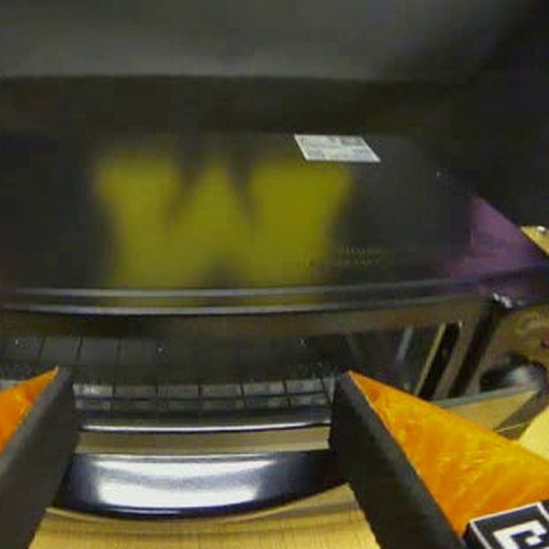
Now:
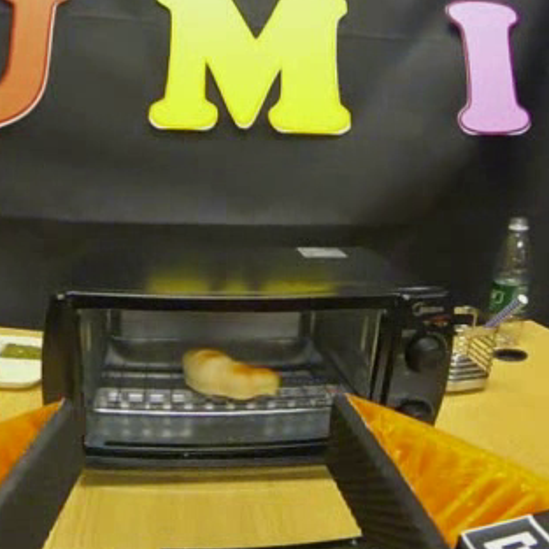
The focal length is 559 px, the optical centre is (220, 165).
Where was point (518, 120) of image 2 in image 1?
out of view
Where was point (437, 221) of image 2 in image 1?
[486, 84]
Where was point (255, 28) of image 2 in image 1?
out of view
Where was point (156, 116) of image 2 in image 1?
out of view
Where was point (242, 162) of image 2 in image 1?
out of view
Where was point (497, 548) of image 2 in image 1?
on the gripper
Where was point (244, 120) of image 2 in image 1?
out of view
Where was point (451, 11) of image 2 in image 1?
out of view
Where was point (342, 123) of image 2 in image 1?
out of view
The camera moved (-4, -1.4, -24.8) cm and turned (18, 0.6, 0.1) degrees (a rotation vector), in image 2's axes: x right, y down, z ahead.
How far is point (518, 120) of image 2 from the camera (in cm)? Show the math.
Match in image 1: out of view, so can't triangulate
Depth: about 94.2 cm
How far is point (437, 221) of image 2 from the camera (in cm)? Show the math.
Match in image 1: (486, 84)
Lens distortion: too large to triangulate
Depth: about 91.8 cm
